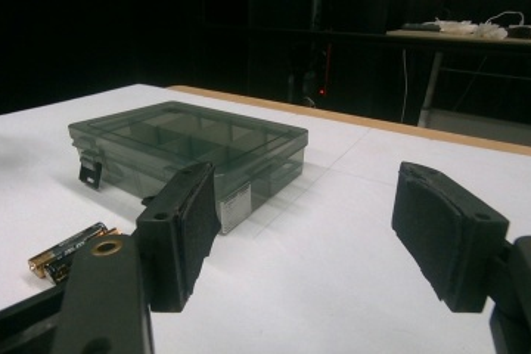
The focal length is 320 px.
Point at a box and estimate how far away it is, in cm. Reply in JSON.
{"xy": [142, 143], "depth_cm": 26.8}
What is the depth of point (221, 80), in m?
1.57
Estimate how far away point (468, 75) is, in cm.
150.5
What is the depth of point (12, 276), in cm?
20.7
